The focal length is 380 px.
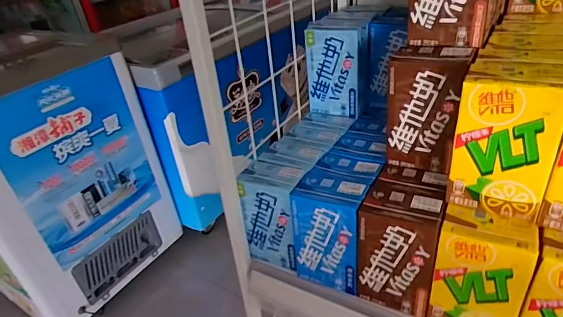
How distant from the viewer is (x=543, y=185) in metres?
0.27

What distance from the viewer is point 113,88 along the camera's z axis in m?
1.22

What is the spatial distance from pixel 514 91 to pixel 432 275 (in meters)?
0.16

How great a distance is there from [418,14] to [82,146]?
1075 mm

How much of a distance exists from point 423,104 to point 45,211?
1089mm

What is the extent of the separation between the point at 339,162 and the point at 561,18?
0.26 metres

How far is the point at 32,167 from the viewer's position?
1.02 meters

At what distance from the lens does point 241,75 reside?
359mm

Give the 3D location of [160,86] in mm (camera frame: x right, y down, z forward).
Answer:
(-426, -253, 1334)

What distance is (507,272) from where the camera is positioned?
28.2cm

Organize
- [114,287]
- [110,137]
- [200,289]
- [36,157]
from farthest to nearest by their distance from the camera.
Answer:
1. [200,289]
2. [114,287]
3. [110,137]
4. [36,157]

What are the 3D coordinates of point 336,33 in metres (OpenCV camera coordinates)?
(0.062, -0.141, 0.429)

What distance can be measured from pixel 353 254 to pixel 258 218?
0.341 ft

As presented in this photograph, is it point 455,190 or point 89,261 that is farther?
point 89,261

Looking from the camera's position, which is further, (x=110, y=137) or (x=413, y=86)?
(x=110, y=137)

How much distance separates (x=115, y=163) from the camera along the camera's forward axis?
1.24 m

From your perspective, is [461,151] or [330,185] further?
[330,185]

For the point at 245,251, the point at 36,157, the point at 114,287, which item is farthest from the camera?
the point at 114,287

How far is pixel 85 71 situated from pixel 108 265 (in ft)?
2.12

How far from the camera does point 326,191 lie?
1.137 ft

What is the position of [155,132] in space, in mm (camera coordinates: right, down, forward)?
(-452, -95, 1361)

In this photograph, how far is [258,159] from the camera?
0.41m

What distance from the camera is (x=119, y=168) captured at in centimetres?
124.9
